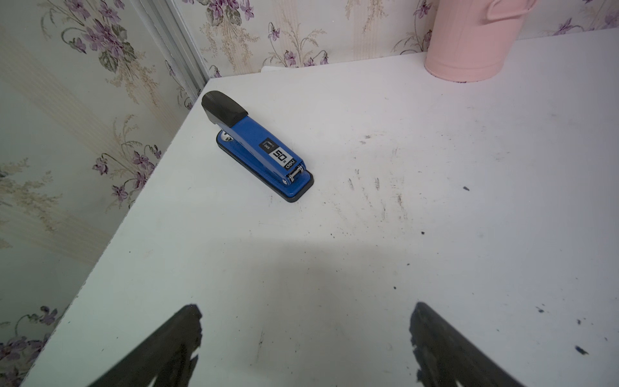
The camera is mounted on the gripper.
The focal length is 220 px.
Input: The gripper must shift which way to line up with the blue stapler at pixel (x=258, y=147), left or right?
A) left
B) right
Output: A
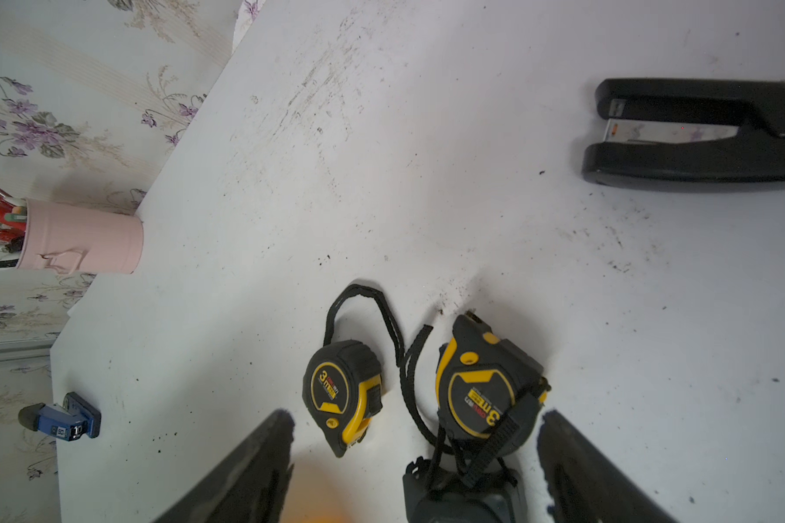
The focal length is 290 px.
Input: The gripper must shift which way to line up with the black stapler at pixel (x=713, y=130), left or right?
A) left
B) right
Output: B
